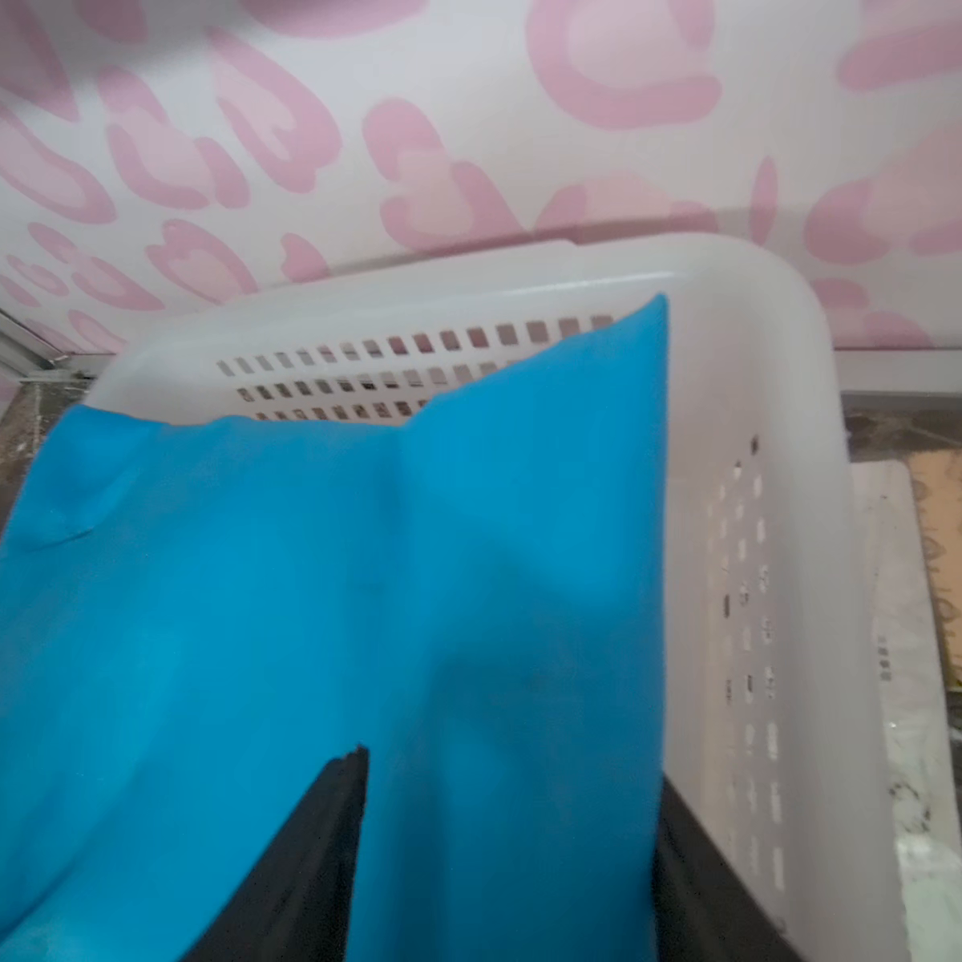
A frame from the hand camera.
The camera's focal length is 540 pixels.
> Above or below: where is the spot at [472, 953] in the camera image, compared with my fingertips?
below
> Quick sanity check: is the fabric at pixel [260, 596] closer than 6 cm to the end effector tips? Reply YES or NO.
NO
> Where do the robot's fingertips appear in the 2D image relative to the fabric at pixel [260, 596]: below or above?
below
